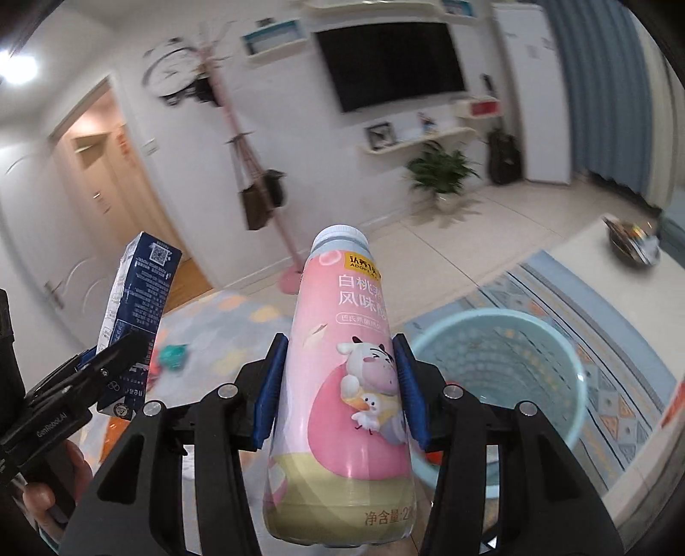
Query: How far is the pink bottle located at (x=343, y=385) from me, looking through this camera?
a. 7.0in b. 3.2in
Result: b
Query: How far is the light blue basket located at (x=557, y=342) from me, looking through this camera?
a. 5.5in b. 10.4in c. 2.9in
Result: b
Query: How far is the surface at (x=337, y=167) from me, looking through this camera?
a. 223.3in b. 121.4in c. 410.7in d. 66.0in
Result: d
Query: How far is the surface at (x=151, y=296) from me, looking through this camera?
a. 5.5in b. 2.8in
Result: a
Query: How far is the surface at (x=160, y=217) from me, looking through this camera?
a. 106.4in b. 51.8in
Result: a
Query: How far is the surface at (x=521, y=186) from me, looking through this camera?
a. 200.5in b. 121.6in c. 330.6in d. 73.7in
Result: d
